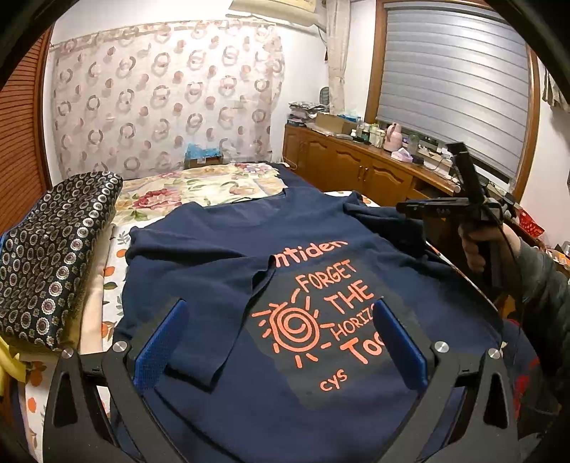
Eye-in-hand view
Looking from the camera, how much further away is pixel [316, 174] than pixel [263, 269] in centimetres? -> 164.1 centimeters
Looking from the camera, how much further away is pixel [255, 158] than the navy T-shirt at [221, 256] in centimetres? -> 182.8 centimeters
Looking from the camera, how much further away is pixel [341, 165] than pixel [273, 391] in centimetres? -> 144.9 centimeters
